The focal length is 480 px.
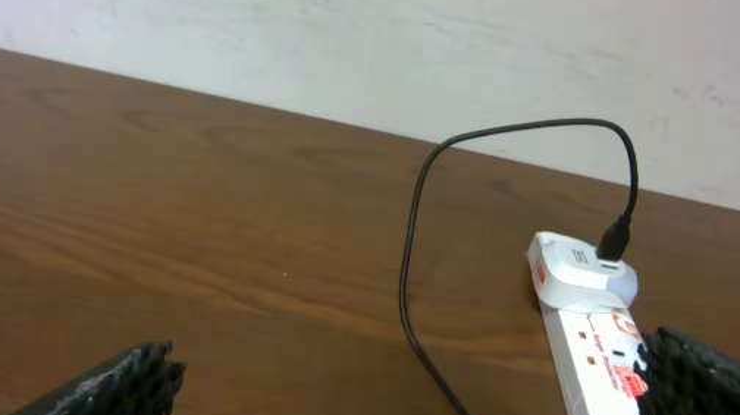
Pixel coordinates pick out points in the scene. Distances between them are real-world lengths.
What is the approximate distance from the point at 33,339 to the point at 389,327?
215 millimetres

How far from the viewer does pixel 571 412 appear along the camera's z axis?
0.29m

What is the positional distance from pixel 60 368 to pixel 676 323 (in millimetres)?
442

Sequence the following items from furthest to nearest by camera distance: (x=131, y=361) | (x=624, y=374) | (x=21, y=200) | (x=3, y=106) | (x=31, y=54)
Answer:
(x=31, y=54) → (x=3, y=106) → (x=21, y=200) → (x=624, y=374) → (x=131, y=361)

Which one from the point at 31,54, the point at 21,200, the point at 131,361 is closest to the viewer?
the point at 131,361

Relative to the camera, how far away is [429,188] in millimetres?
513

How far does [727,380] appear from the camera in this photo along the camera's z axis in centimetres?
6.8

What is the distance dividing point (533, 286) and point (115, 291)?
0.32m

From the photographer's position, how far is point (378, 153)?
563mm

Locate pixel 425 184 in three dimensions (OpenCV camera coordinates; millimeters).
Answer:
(61, -26, 519)

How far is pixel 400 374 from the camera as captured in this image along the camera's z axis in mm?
299

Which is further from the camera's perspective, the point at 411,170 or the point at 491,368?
the point at 411,170

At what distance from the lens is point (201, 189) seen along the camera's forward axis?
444 mm

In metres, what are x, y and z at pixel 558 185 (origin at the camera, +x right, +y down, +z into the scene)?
(0.230, -0.027, 0.568)

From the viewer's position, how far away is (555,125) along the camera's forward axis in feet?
1.88

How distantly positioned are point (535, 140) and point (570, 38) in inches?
5.01

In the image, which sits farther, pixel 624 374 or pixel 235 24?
pixel 235 24

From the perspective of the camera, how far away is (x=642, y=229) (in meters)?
0.51

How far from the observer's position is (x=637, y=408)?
86 mm

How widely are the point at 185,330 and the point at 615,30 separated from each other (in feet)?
1.73

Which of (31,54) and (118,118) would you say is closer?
(118,118)

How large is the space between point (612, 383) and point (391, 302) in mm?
155

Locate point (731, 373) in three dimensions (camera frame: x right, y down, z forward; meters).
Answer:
(0.055, 0.025, 0.069)
